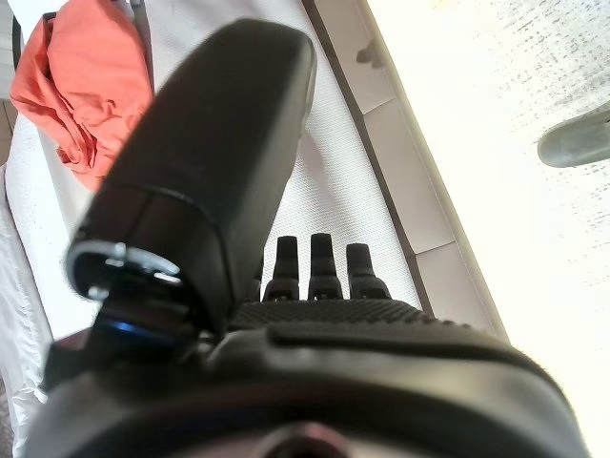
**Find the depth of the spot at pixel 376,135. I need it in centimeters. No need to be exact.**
about 44 cm

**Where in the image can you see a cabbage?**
not in the image

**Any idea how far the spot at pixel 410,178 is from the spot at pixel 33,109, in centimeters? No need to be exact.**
about 54 cm

